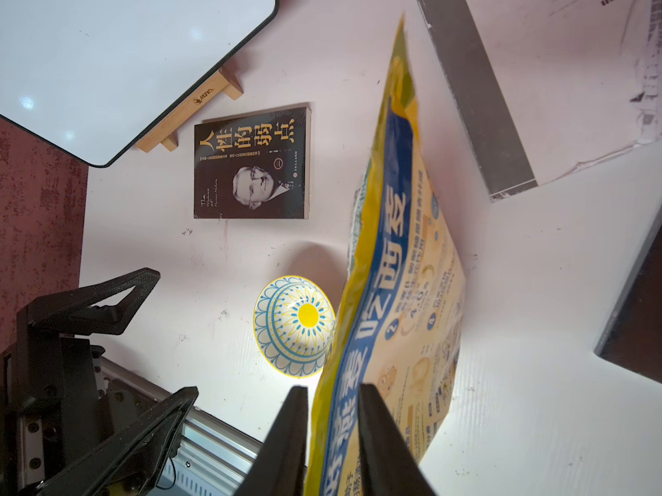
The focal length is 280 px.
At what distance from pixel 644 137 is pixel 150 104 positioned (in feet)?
1.95

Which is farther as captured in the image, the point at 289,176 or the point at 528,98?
the point at 289,176

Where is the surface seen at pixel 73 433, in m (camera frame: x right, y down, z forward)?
(-0.171, 0.115, 0.186)

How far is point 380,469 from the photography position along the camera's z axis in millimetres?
64

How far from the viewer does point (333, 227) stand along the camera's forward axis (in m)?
0.39

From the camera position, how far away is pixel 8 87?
36.6cm

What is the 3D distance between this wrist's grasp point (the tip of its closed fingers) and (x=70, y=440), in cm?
20.3

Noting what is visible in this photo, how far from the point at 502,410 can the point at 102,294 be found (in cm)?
40.5

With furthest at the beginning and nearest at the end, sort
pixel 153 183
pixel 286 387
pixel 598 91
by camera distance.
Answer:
pixel 153 183, pixel 286 387, pixel 598 91

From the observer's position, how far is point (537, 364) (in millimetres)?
307

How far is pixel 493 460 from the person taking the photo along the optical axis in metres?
0.33

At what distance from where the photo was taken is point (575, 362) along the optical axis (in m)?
0.29

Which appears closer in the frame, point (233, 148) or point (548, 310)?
point (548, 310)

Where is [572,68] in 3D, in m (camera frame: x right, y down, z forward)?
(0.241, -0.167, 0.275)

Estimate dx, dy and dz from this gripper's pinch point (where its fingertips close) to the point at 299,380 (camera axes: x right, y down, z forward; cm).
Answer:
(-4.6, 13.4, 32.0)

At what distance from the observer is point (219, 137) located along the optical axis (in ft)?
1.45

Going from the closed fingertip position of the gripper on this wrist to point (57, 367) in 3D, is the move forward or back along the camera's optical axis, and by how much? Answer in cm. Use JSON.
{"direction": "forward", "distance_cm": 9.4}

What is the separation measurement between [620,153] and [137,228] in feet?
2.32

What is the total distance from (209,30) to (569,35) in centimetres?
41.0

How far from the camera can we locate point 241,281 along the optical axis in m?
0.45

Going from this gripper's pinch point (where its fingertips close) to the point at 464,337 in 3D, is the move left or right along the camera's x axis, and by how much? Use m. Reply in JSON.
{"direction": "right", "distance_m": 0.158}

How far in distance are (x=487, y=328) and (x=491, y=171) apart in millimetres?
166

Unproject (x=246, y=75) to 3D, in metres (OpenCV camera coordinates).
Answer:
(-0.133, -0.255, 0.434)

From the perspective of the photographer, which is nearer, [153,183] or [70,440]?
[70,440]

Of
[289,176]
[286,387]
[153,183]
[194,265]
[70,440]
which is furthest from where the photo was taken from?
[153,183]

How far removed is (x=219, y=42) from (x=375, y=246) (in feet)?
1.33

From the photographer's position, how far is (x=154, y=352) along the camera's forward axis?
1.743 ft
